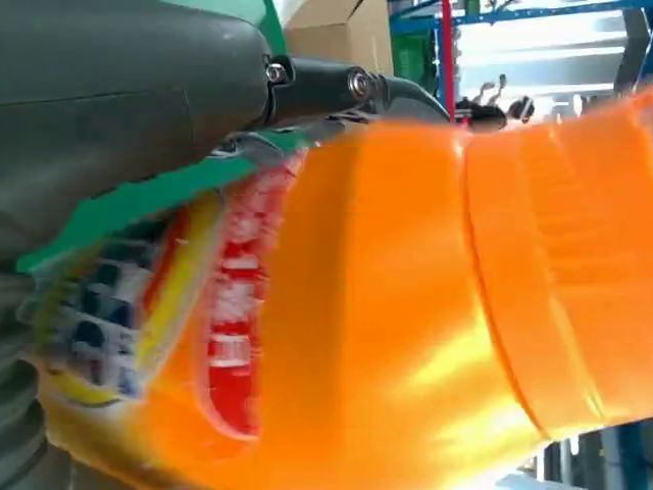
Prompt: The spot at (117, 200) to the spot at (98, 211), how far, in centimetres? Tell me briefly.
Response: Measured point to point, the spot at (117, 200) and the spot at (98, 211) are 2.3 cm apart.

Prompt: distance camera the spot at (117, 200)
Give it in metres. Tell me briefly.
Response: The spot at (117, 200) sits 0.416 m from the camera.

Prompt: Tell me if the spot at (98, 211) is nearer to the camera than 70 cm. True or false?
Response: true

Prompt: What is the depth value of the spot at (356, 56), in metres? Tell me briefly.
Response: The distance between the lens and the spot at (356, 56) is 0.677 m.

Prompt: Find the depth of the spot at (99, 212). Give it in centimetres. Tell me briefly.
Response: The depth of the spot at (99, 212) is 40.0 cm.

